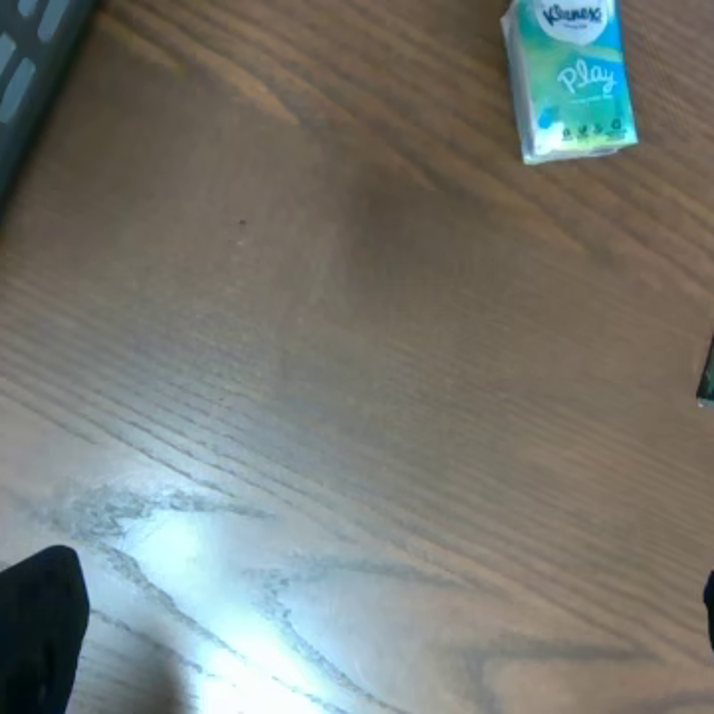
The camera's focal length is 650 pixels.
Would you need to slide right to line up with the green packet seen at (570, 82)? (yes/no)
Yes
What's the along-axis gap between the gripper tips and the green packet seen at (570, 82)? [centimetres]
25.2
